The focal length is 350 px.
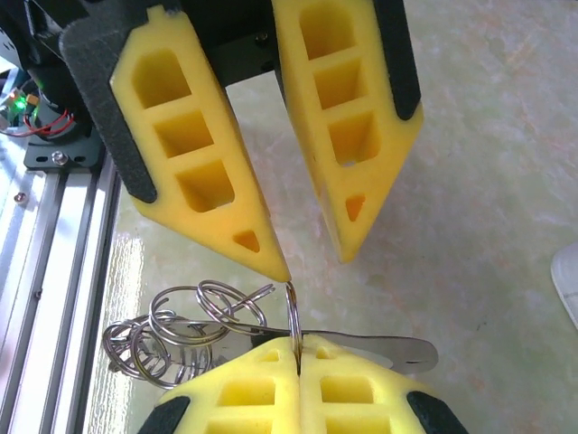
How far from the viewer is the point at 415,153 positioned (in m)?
0.402

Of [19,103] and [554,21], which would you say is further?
[554,21]

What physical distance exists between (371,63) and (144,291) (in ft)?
0.945

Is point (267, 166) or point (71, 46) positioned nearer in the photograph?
point (71, 46)

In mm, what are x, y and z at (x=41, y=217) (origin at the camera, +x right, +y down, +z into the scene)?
(-233, 0, 325)

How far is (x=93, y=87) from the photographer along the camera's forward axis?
74 millimetres

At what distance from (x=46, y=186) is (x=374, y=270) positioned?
1.072ft

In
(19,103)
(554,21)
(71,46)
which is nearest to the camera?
(71,46)

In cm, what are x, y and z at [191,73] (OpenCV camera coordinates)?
(-2.1, -3.1, 7.5)

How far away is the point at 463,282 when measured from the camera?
33.9 centimetres

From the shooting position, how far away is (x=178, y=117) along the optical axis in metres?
0.076

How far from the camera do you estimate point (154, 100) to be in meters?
0.081

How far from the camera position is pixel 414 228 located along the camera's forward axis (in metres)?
0.359

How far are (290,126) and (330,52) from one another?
321 millimetres

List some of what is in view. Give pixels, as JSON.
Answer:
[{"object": "flat metal strip", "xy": [387, 351]}, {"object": "keyring", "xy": [293, 309]}]

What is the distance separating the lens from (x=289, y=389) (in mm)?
66

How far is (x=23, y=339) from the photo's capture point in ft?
0.922

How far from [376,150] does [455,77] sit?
465 mm
